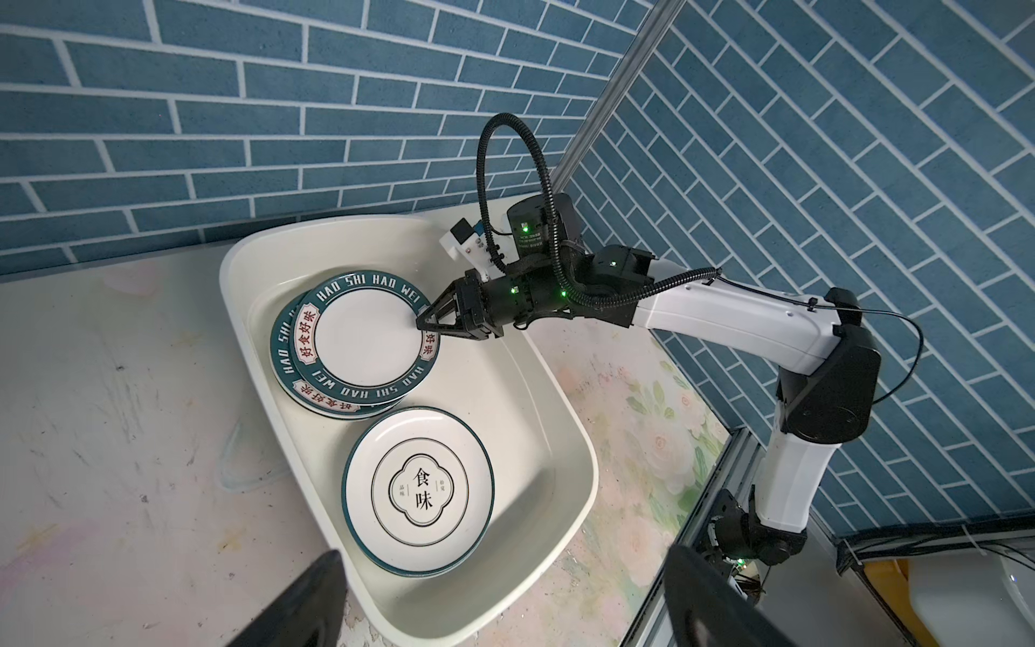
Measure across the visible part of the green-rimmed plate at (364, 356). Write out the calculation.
True size ≈ 17.7 cm
Edge pixels: (344, 274), (381, 403)
Size in the image = √((381 − 344)² + (403 − 274)²) = 134 px
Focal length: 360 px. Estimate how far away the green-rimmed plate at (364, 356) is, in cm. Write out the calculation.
Distance = focal length × true size ÷ size in the image = 360 × 17.7 ÷ 134 = 47.6 cm
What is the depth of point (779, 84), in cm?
62.4
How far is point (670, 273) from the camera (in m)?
0.377
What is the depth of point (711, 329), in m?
0.369
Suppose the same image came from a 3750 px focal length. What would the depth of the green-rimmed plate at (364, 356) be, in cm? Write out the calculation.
Distance = focal length × true size ÷ size in the image = 3750 × 17.7 ÷ 134 = 495.3 cm
